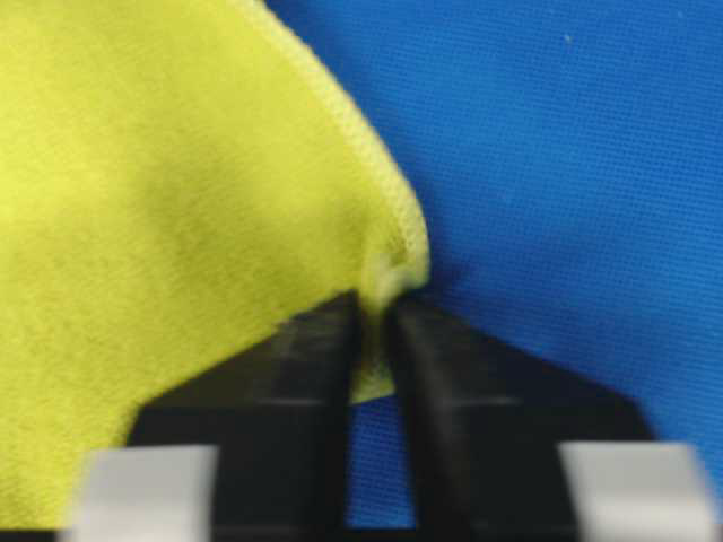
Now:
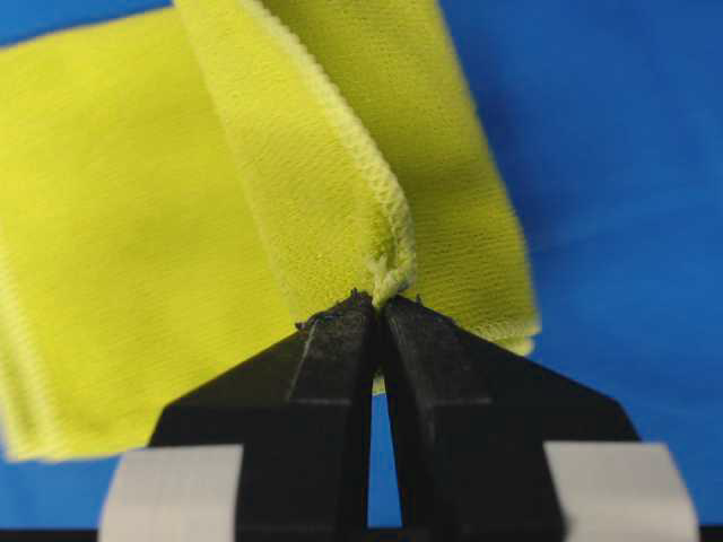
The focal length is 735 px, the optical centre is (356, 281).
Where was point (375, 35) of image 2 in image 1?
out of view
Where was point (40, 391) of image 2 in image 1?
out of view
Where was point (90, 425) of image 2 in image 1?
out of view
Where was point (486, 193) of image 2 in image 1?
out of view
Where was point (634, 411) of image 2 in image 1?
out of view
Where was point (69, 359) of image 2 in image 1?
out of view
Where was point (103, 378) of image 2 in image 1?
out of view
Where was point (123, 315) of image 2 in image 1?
out of view
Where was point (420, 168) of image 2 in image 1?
out of view
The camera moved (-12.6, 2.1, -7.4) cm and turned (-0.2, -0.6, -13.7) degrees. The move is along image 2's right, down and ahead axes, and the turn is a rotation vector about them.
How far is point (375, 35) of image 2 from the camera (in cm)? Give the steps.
In image 1: out of view, so can't triangulate
Depth ≈ 21.6 cm
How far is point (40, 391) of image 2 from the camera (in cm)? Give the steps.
In image 1: out of view, so can't triangulate
Depth ≈ 22.9 cm
